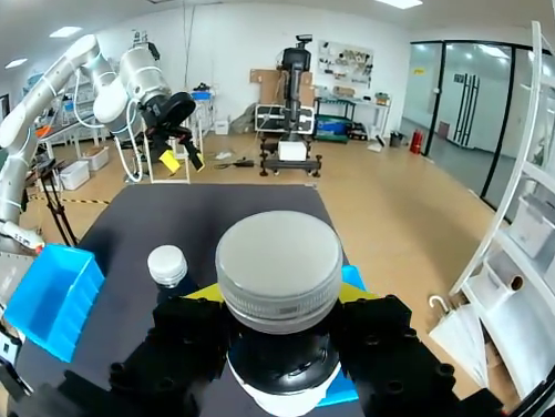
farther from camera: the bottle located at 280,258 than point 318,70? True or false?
false

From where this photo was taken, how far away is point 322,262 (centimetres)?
7.3 cm

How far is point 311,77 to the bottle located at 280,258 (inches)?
157.9 in

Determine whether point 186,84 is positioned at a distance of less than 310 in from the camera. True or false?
true

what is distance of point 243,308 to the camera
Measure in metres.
0.070 m

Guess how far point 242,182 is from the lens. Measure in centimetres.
241.8 cm

